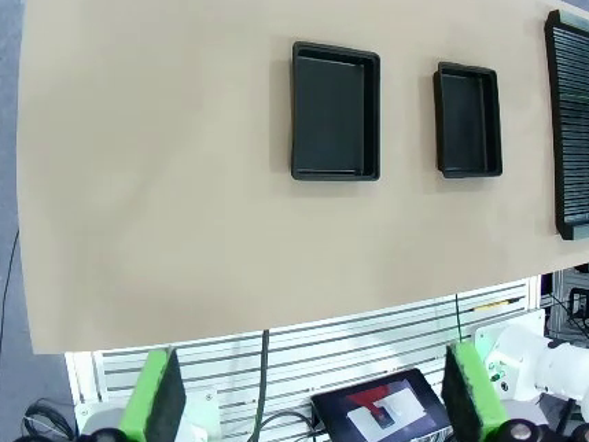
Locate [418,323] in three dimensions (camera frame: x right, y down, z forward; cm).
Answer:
(24.7, 20.7, 95.9)

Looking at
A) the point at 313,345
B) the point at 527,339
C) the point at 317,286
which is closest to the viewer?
the point at 317,286

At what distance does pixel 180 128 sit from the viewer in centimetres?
61.4

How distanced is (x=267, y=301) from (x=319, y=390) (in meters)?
0.299

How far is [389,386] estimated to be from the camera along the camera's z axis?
919 millimetres

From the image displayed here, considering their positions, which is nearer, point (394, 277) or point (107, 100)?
point (107, 100)

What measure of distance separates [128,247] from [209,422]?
1.208 ft

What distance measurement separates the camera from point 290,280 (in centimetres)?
69.2

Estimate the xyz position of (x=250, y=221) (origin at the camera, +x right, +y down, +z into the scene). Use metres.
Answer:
(-0.059, 0.001, 0.663)

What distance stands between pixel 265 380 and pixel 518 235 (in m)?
0.541

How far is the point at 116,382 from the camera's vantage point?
73.7cm

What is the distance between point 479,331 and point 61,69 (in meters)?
0.961

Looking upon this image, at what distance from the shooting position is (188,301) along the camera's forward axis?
2.080ft

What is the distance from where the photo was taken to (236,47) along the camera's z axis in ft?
2.086

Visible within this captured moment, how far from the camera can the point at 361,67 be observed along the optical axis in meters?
0.712

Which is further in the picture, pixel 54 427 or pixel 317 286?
pixel 54 427

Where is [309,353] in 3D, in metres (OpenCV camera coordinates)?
(0.026, 0.238, 0.869)

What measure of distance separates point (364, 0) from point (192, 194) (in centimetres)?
39.8

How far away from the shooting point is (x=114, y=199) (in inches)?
23.10

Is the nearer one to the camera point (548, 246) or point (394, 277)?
point (394, 277)

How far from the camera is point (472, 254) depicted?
2.743 ft

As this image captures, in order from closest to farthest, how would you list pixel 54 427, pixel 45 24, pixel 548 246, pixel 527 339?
pixel 45 24
pixel 548 246
pixel 527 339
pixel 54 427

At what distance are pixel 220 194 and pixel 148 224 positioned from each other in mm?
102
